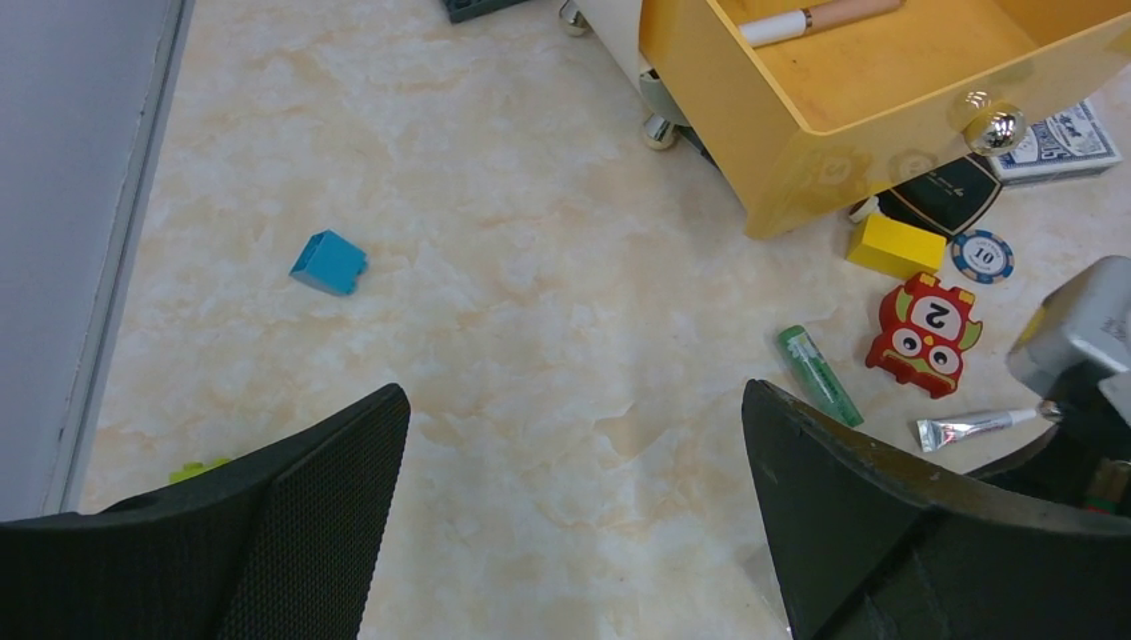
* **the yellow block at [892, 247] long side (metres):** 0.055
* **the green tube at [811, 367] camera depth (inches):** 13.5
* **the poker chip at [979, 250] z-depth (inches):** 15.2
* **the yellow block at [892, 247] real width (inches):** 1.3
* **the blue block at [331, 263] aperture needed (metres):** 0.036
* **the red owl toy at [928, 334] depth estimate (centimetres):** 34.8
